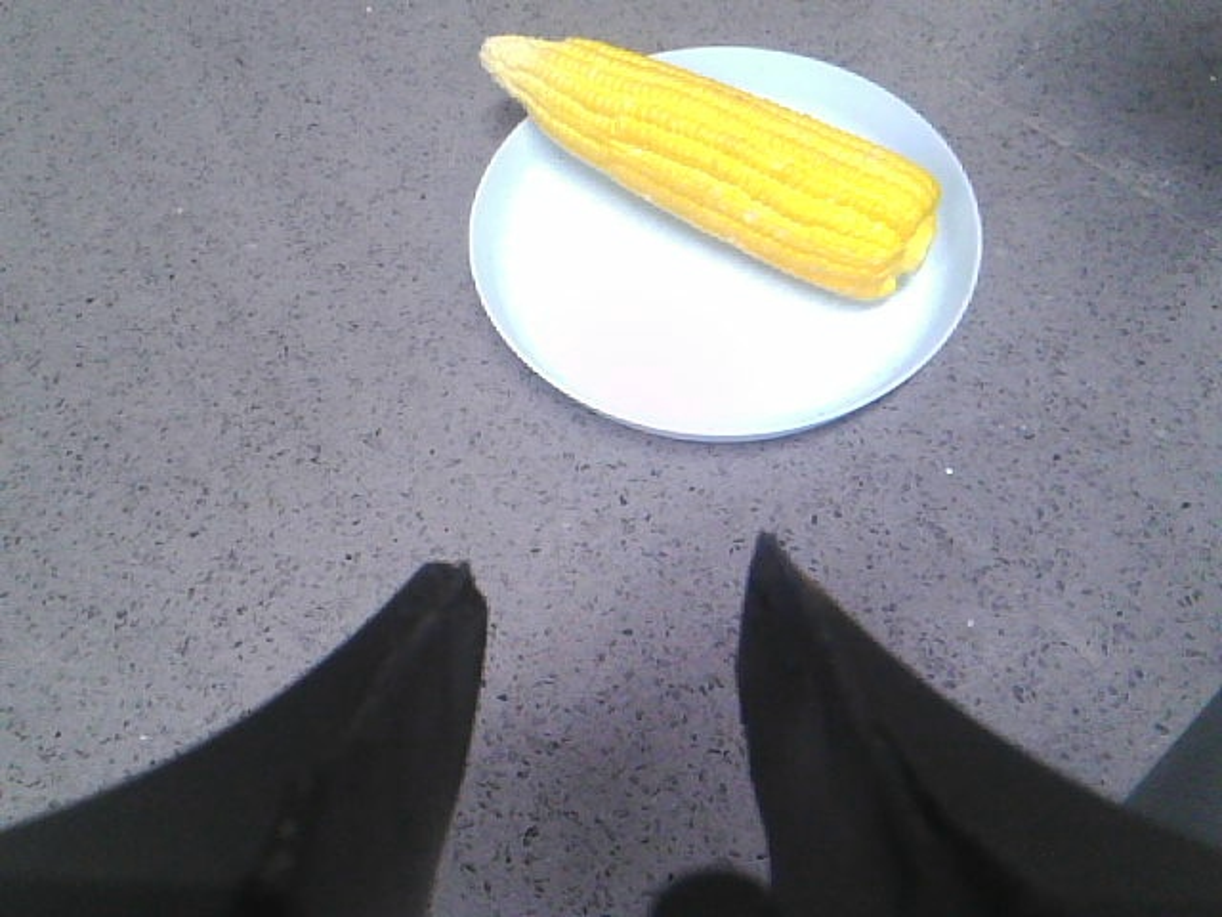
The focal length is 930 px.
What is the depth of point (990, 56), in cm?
40.4
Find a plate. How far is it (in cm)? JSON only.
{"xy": [676, 335], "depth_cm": 33.6}
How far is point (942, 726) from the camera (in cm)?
8.1
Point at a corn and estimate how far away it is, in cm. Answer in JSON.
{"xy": [812, 199], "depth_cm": 31.1}
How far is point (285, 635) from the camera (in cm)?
29.2
